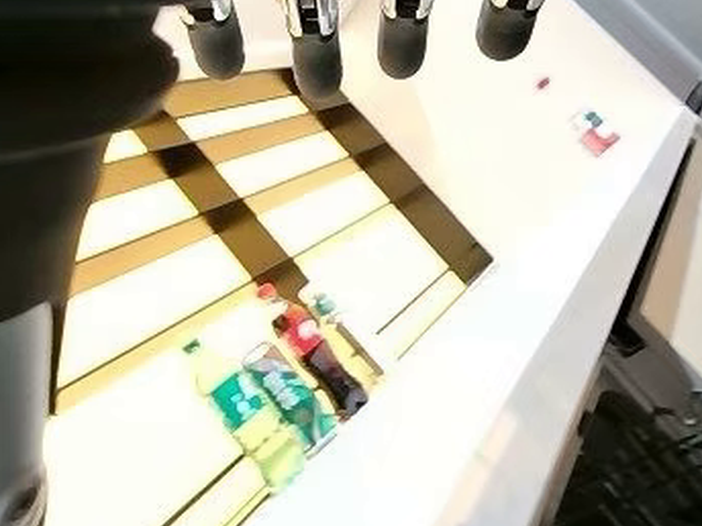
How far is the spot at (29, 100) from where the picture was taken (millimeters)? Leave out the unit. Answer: 44
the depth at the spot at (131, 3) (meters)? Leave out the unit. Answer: 0.047
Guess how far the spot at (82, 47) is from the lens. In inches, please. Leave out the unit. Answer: 1.8
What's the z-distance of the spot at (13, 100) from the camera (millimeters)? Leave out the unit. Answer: 43
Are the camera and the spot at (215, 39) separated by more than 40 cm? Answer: No.
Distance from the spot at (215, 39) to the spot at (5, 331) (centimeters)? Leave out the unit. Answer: 12.3
